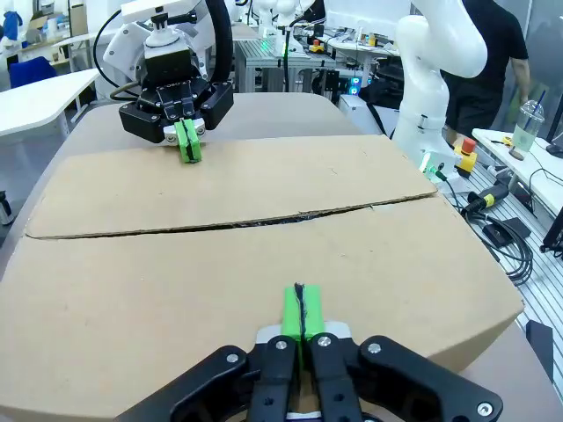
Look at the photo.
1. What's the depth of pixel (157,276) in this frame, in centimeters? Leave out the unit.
16.3
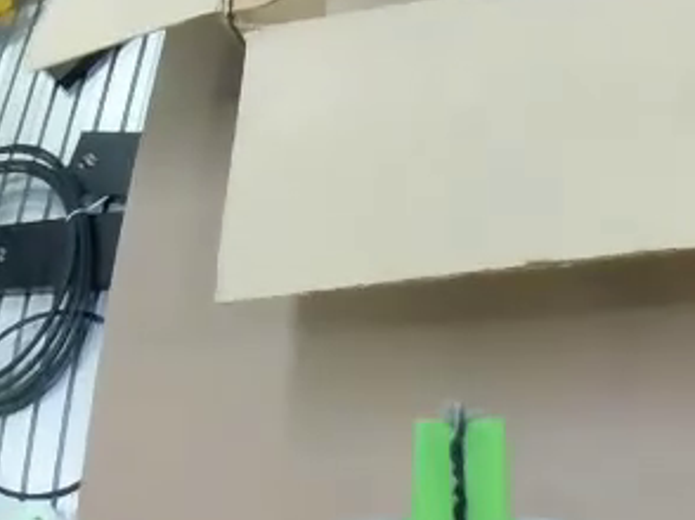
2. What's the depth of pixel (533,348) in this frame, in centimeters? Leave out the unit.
36.3
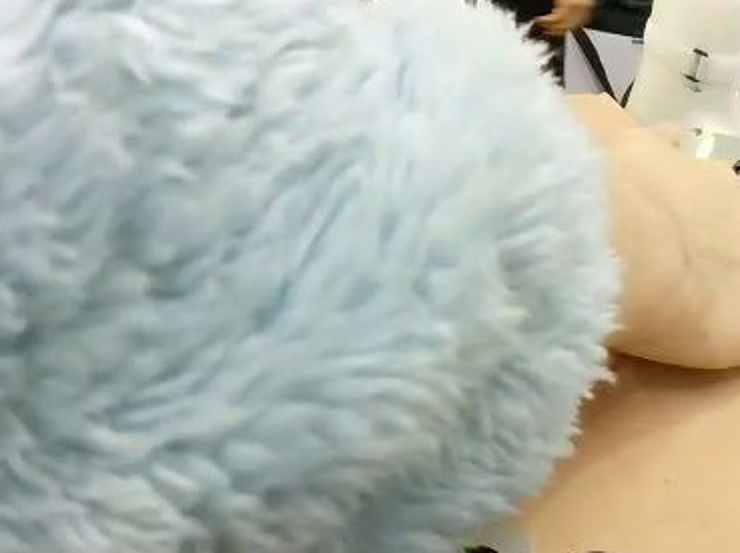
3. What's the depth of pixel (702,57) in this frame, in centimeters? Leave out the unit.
63.3
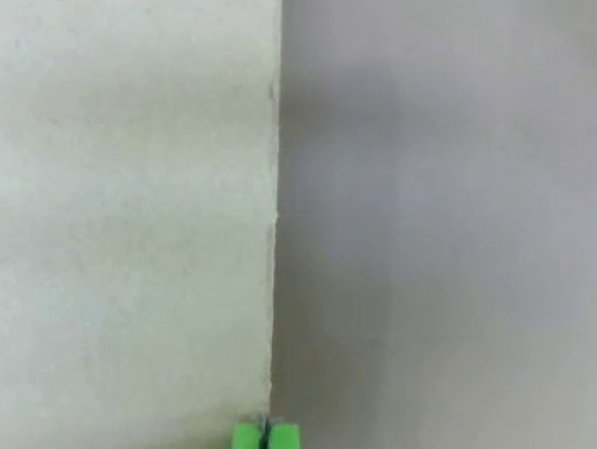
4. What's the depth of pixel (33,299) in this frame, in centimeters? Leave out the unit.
12.1
